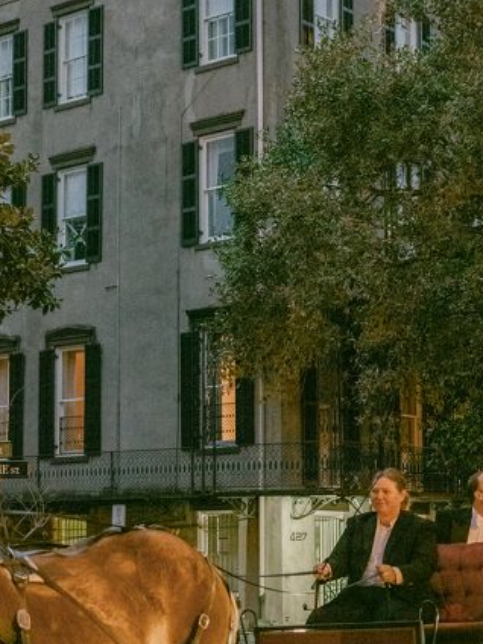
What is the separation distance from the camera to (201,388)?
1263 inches

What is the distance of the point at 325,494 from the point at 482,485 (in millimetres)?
20853

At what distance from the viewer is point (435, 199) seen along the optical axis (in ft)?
71.5

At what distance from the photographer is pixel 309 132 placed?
83.6ft

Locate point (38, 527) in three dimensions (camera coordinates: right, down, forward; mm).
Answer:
(-954, 969, 7182)

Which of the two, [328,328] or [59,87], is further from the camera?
[59,87]

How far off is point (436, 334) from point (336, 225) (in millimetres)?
3044

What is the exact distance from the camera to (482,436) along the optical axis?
2356 cm

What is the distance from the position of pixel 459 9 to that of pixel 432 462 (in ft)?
29.0

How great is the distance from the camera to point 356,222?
2486 centimetres

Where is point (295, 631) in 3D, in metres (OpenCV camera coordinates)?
(0.28, 1.62, 8.05)

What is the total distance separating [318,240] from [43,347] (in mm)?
11647

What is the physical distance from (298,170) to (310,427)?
5887 mm

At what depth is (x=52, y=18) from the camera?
119ft

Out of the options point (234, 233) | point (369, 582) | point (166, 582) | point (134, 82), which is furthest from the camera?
point (134, 82)

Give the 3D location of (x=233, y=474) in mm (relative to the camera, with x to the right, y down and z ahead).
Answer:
(-169, 3099, 31236)

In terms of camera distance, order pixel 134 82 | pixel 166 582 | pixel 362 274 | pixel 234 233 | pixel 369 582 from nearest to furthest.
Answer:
1. pixel 166 582
2. pixel 369 582
3. pixel 362 274
4. pixel 234 233
5. pixel 134 82

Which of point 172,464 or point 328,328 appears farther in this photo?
point 172,464

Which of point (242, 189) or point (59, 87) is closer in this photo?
point (242, 189)

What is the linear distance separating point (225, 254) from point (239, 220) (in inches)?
36.1

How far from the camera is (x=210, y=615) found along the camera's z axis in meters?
7.01

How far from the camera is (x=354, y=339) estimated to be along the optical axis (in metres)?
26.2

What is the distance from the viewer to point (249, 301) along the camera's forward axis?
27.3m
